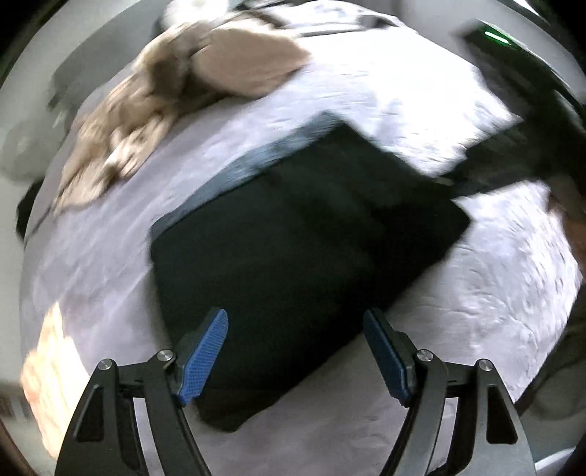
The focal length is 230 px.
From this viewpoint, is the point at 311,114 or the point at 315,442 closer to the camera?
the point at 315,442

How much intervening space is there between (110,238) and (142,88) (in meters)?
0.319

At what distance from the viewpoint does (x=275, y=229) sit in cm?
20.4

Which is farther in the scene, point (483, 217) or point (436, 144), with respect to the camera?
point (436, 144)

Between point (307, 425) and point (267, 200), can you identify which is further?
point (267, 200)

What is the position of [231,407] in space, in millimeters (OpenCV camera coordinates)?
(-54, 135, 153)

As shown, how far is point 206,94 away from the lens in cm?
36.1

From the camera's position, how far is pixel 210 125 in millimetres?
335

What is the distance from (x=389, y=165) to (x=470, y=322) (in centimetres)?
18.6

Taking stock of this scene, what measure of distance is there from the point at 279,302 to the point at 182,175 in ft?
0.821

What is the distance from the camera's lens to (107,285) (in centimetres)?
26.5

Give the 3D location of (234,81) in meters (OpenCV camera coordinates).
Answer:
(-0.106, -0.295, 0.306)

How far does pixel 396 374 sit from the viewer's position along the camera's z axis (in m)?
0.069

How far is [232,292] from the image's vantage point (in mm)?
192

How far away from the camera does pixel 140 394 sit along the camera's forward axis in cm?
5.7

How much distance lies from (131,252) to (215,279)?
0.630ft

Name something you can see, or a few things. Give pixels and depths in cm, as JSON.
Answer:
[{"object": "bed", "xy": [487, 293], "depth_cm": 16.8}, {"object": "pants", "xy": [293, 256], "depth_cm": 19.5}]

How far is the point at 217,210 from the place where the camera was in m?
0.218
